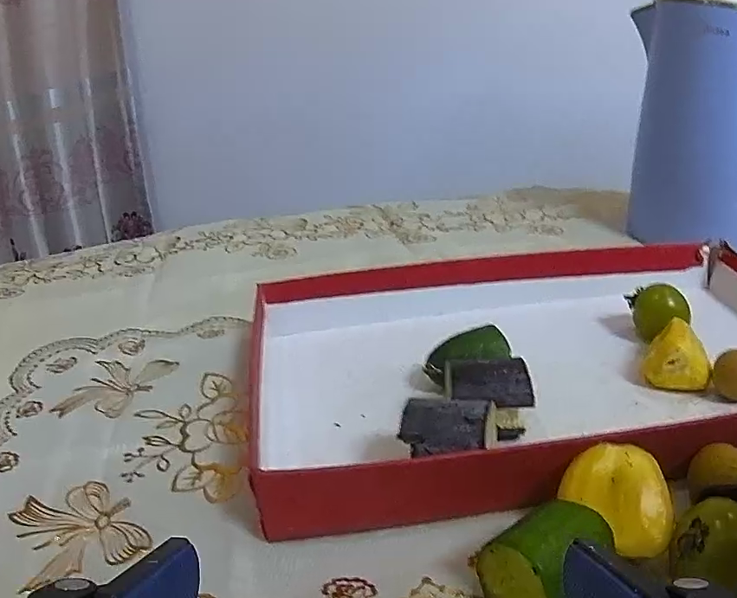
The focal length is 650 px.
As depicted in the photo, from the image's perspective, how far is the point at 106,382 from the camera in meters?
0.357

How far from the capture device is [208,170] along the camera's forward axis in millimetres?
1299

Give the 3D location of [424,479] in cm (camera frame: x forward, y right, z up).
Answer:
(22.5, 2.0, -6.4)

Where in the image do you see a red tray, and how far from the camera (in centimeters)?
(404, 496), 22.8 centimeters

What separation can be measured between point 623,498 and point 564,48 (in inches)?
40.16

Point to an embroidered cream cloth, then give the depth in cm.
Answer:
(42, 439), 30.7 cm

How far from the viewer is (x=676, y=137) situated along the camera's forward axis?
495 mm

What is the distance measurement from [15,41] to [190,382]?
0.998 meters

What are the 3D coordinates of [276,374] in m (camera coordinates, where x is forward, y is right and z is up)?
(0.353, -0.051, -0.041)

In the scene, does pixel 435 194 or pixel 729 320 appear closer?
pixel 729 320

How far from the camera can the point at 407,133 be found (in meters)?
1.182

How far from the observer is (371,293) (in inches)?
15.75

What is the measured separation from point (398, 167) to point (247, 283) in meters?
0.779

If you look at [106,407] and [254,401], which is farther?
[106,407]

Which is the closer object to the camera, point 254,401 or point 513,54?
point 254,401

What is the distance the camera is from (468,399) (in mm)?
266

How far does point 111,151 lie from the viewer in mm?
1282

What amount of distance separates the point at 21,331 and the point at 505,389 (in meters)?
0.361

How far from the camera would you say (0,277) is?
0.560 m
